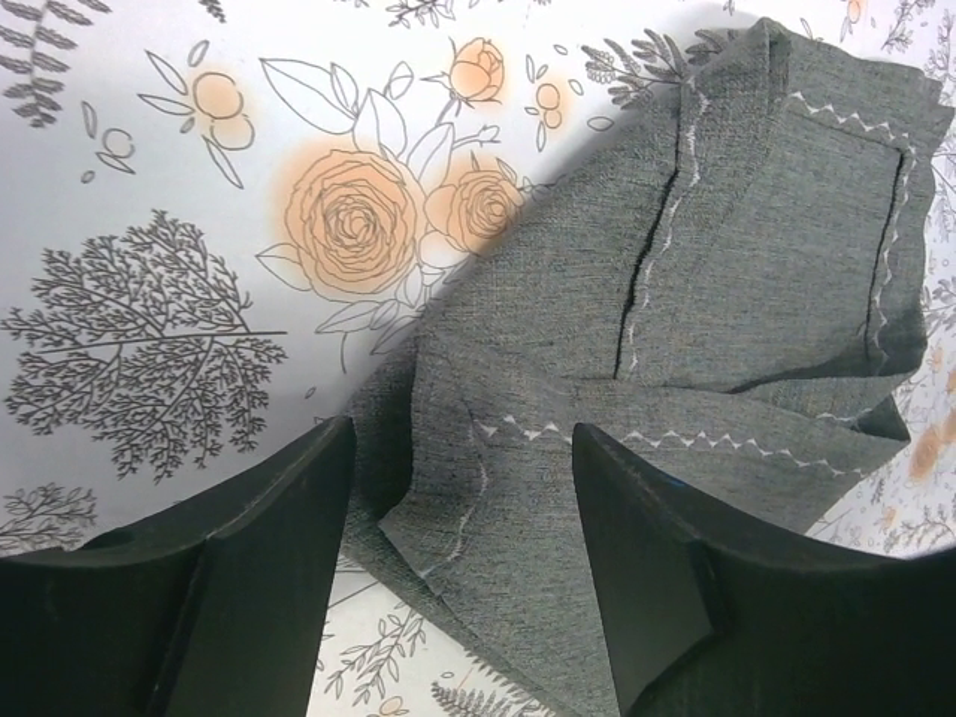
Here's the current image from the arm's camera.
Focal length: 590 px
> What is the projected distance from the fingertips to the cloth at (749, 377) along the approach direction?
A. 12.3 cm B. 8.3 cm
B.
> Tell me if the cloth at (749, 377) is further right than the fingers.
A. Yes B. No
A.
